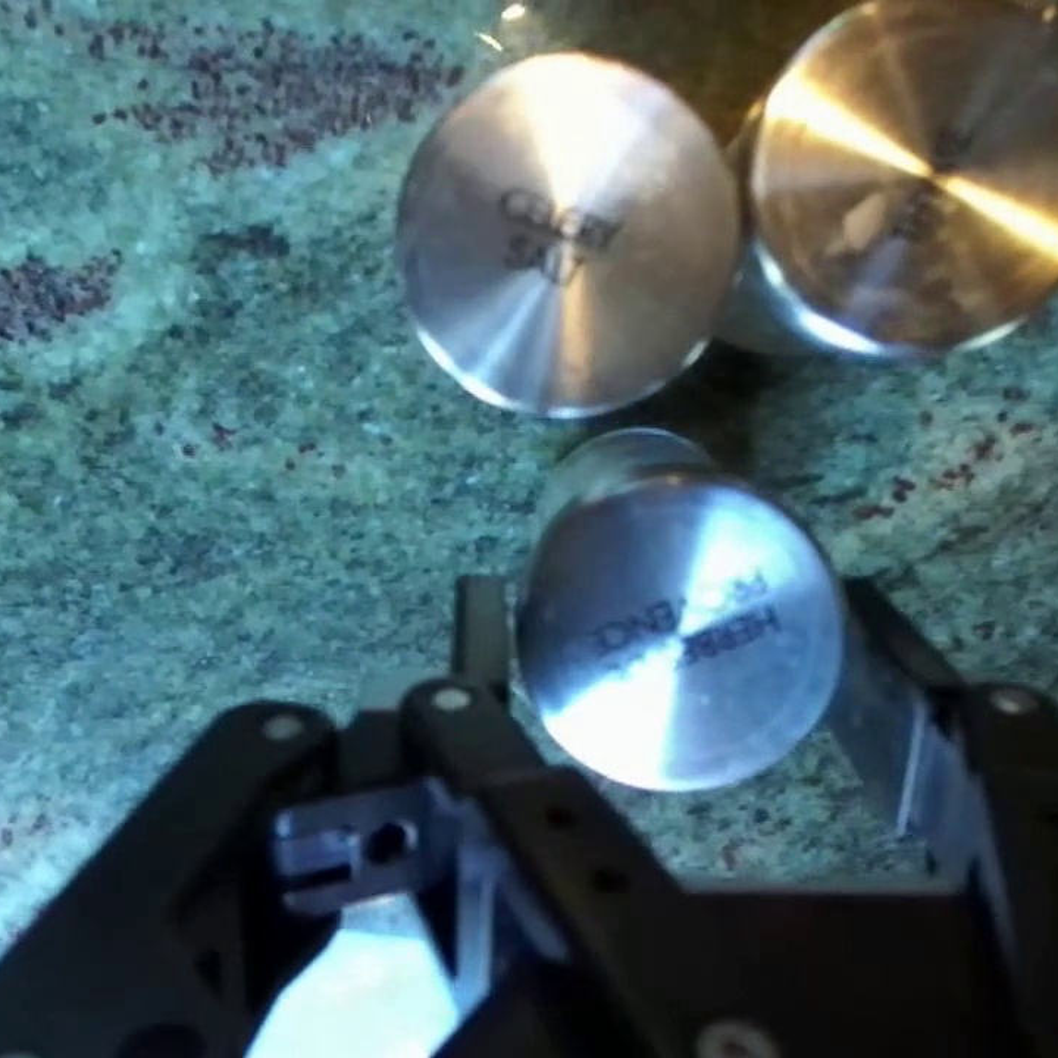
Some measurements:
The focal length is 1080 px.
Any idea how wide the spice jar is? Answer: I'd estimate 5 centimeters.
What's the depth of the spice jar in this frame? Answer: About 16 centimeters from the camera.
